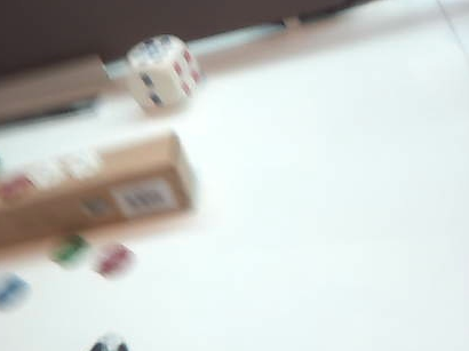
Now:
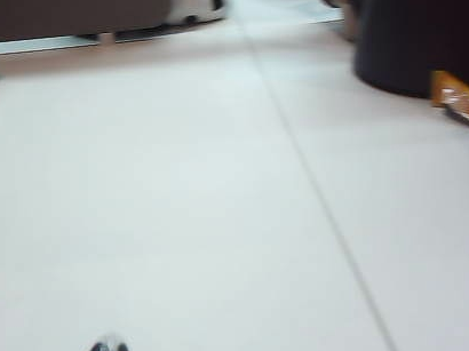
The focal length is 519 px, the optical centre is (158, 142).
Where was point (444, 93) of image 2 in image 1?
out of view
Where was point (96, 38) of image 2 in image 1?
[283, 24]
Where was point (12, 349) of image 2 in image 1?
[271, 309]
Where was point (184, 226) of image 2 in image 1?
[394, 210]
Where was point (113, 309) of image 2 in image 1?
[343, 280]
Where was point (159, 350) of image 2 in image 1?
[386, 313]
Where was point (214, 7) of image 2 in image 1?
out of view
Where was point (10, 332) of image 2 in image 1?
[267, 296]
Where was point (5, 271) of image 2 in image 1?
[251, 250]
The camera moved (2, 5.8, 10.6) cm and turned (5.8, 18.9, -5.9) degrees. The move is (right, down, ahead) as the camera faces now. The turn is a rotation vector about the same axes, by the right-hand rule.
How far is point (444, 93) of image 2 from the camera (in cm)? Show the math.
In image 1: out of view, so can't triangulate
Estimated depth ≈ 47.7 cm
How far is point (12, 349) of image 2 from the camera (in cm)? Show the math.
In image 1: (271, 309)
Lens distortion: small
Corrected for the turn = (271, 309) rotated by (-5.8, -18.9, 5.9) degrees = (78, 369)
Parallax in x = 78 − 12 = 66 px
Pixels from centre = 78 − 158 = -80 px
Depth = (focal length × move right − pixels from centre × move ahead) ÷ parallax = (519 × 2 − (-80) × 10.6) ÷ 66 = (1038 − (-848)) ÷ 66 = 1886 ÷ 66 = 28.6 cm
